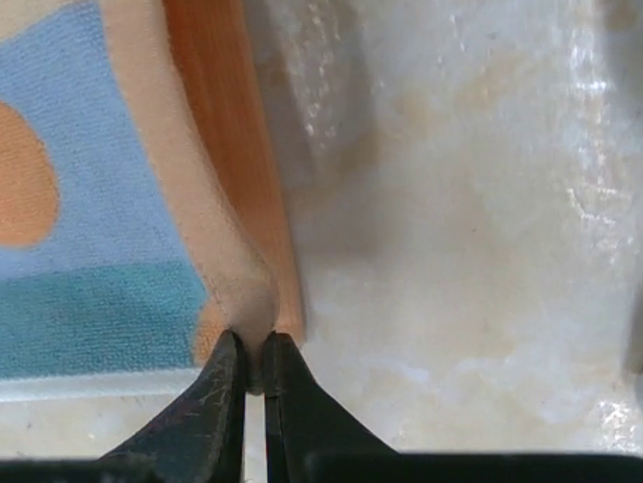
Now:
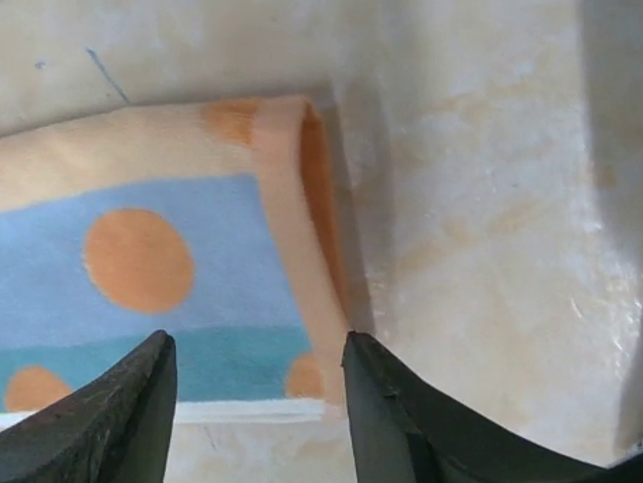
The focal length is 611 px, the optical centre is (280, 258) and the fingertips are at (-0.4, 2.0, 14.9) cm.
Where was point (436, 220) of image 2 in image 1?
[385, 96]
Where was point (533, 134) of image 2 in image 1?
out of view
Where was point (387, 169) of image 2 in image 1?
[312, 29]
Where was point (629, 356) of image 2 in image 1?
out of view
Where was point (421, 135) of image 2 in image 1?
out of view
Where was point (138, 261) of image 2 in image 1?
out of view
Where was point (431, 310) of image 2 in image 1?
[383, 219]
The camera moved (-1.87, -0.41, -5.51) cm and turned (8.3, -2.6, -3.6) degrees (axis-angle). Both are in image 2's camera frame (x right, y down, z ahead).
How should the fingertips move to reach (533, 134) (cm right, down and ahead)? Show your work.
Match in image 1: out of view, so can't triangulate
Estimated depth ≈ 18.9 cm
Right of the camera = (x - centre x) · depth / focal length = (533 - 280) · 18.9 / 611 = 7.8 cm
Down from the camera = (y - centre y) · depth / focal length = (134 - 258) · 18.9 / 611 = -3.8 cm
From the fingertips = (right, down, depth) - fingertips = (7.8, -3.8, 18.9) - (-0.4, 2.0, 14.9) = (8.2, -5.8, 4.0) cm
Would closing now pinch that exact spot? no
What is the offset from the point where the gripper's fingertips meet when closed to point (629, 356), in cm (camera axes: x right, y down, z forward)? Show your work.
Match in image 1: out of view, so can't triangulate
Estimated depth ≈ 19.9 cm
Right of the camera = (x - centre x) · depth / focal length = (629 - 280) · 19.9 / 611 = 11.4 cm
Down from the camera = (y - centre y) · depth / focal length = (356 - 258) · 19.9 / 611 = 3.2 cm
From the fingertips = (right, down, depth) - fingertips = (11.4, 3.2, 19.9) - (-0.4, 2.0, 14.9) = (11.8, 1.2, 5.0) cm
Would closing now pinch that exact spot? no
